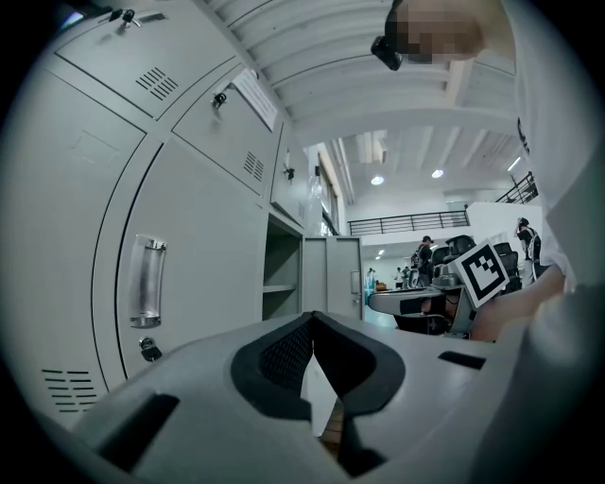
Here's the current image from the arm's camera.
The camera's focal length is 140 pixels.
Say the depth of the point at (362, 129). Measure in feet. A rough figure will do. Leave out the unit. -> 4
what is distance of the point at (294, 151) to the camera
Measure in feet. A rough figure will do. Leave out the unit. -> 2
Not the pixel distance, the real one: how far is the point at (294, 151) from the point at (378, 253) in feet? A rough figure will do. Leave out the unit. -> 20
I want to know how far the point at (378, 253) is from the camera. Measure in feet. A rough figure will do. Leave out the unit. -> 19
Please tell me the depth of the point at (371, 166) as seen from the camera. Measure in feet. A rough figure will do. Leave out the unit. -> 15
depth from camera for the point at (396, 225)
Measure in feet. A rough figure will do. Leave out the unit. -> 18
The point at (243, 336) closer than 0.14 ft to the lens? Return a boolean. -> False
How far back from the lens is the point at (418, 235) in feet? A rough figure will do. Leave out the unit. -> 17
